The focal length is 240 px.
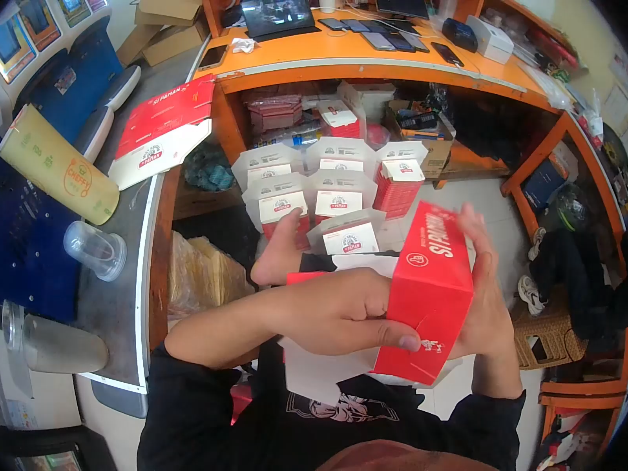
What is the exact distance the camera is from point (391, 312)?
173mm

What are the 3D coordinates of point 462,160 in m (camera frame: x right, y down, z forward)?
(0.911, -0.447, 1.222)

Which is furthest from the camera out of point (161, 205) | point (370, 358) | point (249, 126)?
point (249, 126)

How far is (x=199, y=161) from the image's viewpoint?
0.928 meters

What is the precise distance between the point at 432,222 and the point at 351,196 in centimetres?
70.4

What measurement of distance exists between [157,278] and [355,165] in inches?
31.79

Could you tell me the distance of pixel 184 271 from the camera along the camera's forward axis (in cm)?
47.1

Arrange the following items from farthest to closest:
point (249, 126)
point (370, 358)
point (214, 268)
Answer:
point (249, 126) > point (214, 268) > point (370, 358)

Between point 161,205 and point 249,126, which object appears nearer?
point 161,205

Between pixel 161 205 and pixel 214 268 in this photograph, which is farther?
pixel 214 268

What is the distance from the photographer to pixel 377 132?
3.512 feet

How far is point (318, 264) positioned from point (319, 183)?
0.434 meters

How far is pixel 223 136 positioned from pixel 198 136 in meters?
0.373

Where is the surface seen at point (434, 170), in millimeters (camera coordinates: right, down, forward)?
(614, -327, 1092)

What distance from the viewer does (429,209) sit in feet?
0.875

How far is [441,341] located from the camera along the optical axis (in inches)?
6.10

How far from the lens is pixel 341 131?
0.857 meters

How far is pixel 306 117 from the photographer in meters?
1.287

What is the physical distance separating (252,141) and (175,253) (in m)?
1.013

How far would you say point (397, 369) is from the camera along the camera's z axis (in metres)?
0.186

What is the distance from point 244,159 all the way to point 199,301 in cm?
60.2

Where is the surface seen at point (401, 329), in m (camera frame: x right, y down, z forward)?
(0.067, 0.071, 0.165)

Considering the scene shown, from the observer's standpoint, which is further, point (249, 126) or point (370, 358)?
point (249, 126)
